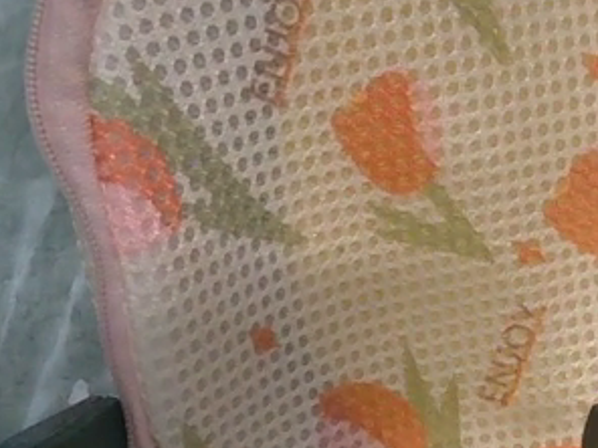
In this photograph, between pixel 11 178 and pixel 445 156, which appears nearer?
pixel 445 156

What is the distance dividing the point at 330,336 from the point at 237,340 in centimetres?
1.8

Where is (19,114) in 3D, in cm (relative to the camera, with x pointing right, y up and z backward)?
(-5.4, 2.1, -18.0)

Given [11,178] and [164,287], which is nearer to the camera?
[164,287]

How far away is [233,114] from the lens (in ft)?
0.47

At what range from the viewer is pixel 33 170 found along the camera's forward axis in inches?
7.19

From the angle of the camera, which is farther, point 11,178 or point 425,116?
point 11,178

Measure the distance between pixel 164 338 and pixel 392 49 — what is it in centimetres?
6.2

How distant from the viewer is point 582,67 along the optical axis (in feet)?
0.52

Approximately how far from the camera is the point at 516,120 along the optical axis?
15.6 centimetres

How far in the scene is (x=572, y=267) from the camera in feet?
0.54

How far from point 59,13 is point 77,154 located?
0.070ft

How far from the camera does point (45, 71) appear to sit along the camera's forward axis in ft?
0.46

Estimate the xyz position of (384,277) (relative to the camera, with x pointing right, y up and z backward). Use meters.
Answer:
(0.016, -0.010, -0.160)

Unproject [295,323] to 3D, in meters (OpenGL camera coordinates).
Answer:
(0.000, -0.018, -0.156)

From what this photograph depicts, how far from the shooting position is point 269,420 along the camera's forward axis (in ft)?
0.52

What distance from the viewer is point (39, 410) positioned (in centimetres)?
18.9

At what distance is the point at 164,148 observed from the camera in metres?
0.14

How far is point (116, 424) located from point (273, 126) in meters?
0.06

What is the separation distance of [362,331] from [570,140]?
52 mm

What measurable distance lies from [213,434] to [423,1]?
0.272 ft
